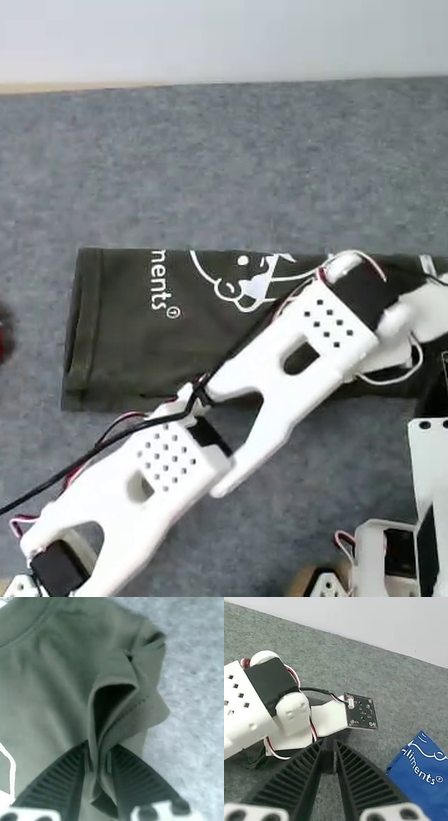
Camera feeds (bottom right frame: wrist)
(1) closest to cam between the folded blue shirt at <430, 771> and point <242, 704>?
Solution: point <242, 704>
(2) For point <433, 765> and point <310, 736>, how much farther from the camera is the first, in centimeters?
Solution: 19.1
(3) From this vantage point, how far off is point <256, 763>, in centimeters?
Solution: 31.2
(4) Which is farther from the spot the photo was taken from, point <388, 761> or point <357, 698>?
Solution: point <388, 761>
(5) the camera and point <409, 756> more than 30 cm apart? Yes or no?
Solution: Yes
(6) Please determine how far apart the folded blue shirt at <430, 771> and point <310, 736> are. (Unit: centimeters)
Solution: 28.9
